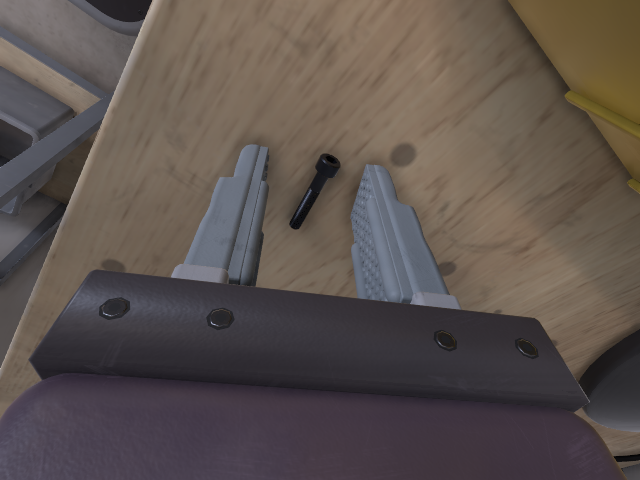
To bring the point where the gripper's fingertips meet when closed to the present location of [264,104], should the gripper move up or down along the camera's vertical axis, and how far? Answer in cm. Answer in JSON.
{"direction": "up", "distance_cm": 2.8}

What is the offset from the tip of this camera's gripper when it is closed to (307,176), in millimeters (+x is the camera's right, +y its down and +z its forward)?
(-2, -4, 3)

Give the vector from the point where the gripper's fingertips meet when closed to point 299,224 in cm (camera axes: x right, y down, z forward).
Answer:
(-0.7, 1.8, 1.3)

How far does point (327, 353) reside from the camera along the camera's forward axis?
0.059 m

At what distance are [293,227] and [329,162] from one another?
0.040 metres

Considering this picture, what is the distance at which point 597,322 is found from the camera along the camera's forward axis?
23.0 centimetres

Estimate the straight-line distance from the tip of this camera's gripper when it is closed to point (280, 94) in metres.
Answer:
0.039

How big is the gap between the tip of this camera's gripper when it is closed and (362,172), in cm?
2.3

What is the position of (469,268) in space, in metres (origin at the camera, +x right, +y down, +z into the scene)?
(0.086, 0.016, 0.194)

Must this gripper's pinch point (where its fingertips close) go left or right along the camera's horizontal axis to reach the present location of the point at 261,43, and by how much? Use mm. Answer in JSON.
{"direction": "left", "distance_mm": 17}

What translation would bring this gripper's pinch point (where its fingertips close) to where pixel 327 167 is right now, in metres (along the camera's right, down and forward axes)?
(0.006, -0.005, -0.011)

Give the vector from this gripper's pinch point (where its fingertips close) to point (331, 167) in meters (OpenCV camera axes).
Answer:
(0.008, -0.005, -0.011)

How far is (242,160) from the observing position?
12.6cm

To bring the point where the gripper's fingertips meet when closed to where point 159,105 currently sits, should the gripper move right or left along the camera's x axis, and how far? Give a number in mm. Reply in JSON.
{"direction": "left", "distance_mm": 60}

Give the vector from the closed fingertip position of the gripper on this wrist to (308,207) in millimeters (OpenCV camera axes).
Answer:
(-2, 10, 6)

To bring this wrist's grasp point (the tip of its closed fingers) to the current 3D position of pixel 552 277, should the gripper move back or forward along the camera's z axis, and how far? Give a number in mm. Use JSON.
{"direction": "forward", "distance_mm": 49}

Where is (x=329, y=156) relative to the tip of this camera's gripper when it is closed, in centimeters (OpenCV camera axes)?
(0.7, -1.1, -0.6)

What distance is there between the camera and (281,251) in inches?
7.20
